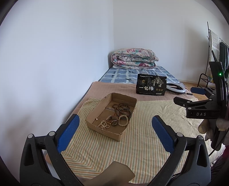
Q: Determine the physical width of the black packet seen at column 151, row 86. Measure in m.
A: 0.151 meters
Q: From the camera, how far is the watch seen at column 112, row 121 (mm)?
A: 380 millimeters
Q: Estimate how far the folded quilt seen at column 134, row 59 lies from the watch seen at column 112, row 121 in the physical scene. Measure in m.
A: 1.131 meters
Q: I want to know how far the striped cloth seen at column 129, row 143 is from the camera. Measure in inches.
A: 12.2 inches
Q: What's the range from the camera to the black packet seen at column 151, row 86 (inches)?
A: 24.2 inches
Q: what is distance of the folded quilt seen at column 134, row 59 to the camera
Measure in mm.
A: 1274 millimeters
